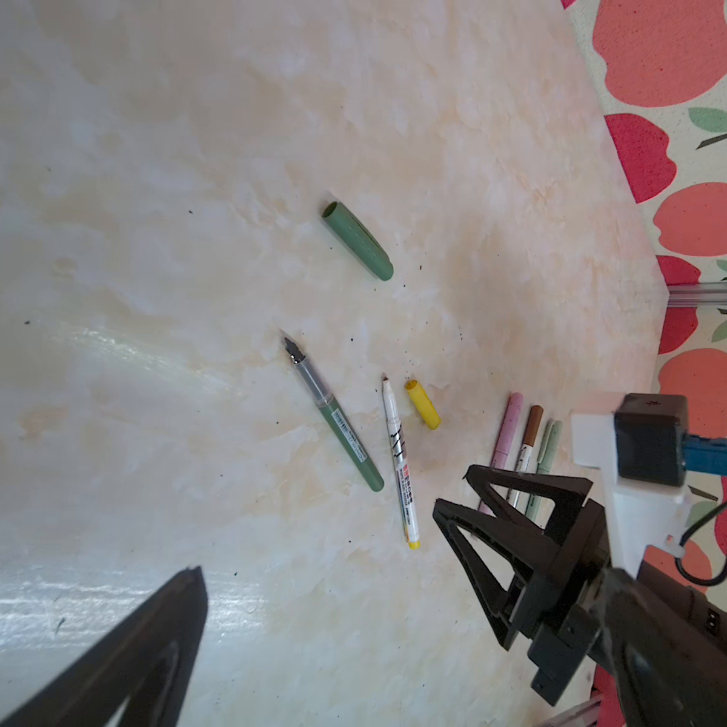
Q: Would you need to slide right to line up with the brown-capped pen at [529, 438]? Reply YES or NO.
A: YES
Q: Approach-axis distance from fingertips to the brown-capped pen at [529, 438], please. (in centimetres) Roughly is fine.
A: about 29 cm
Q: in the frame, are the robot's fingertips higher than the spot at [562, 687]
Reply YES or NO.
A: YES
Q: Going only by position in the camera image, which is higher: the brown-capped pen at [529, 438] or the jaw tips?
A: the brown-capped pen at [529, 438]
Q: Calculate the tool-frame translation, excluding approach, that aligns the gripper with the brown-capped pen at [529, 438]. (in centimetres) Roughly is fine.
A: right 14 cm; down 18 cm
